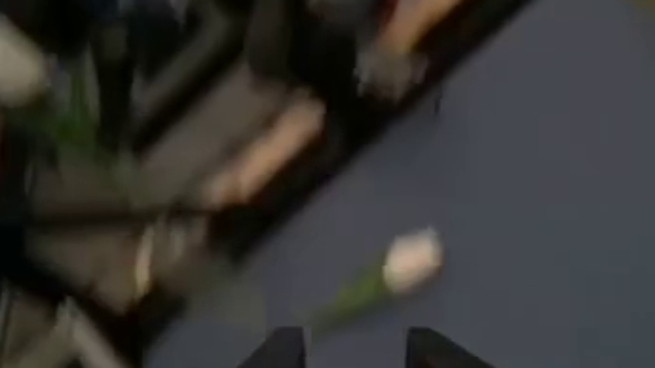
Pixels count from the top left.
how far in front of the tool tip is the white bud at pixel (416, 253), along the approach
36.1 centimetres
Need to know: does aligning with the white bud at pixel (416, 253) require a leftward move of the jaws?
No
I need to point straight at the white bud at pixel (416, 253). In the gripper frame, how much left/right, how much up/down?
Right: 8.0 centimetres, down: 12.2 centimetres
